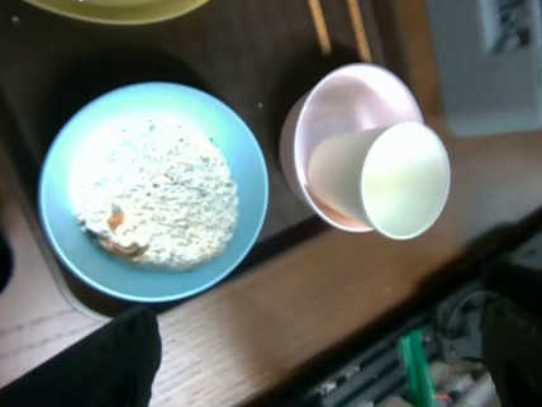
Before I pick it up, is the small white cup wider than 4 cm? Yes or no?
Yes.
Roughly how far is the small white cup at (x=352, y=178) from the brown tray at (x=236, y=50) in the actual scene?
12.4 cm.
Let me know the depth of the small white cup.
25.4 cm.
